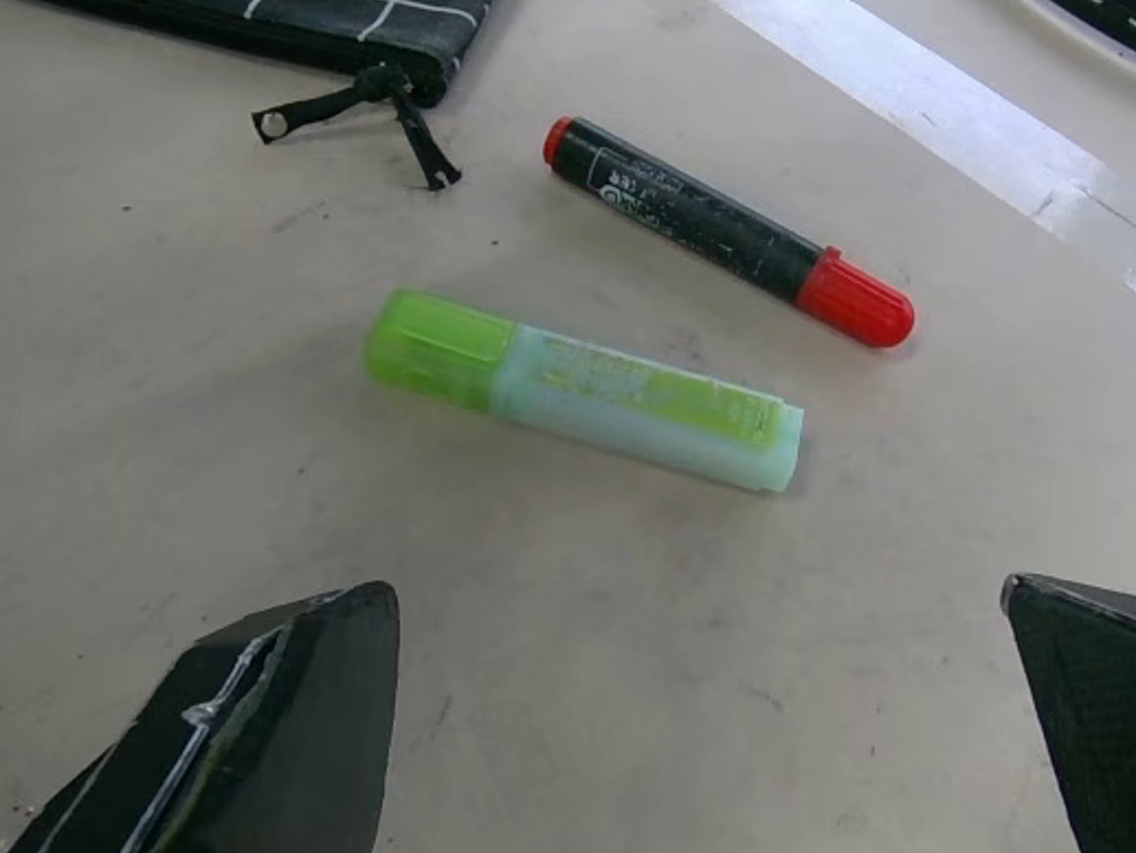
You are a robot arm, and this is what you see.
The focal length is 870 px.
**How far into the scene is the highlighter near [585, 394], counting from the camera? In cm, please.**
~20.6 centimetres

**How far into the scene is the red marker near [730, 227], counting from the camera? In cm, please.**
~23.9 centimetres

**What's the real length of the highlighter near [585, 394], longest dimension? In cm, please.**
~10.5 centimetres

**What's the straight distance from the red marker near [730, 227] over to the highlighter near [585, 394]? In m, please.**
~0.072 metres

